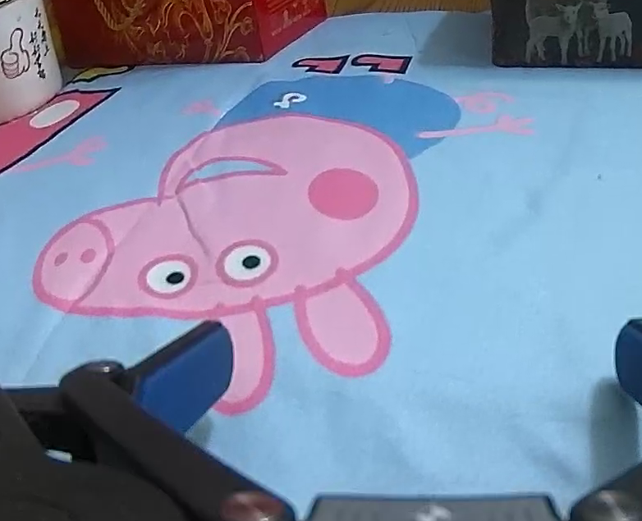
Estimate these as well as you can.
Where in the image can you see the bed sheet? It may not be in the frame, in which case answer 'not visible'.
[582, 212]
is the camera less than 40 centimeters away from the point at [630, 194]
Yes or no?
yes
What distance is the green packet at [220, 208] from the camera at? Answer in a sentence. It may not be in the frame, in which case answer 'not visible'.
not visible
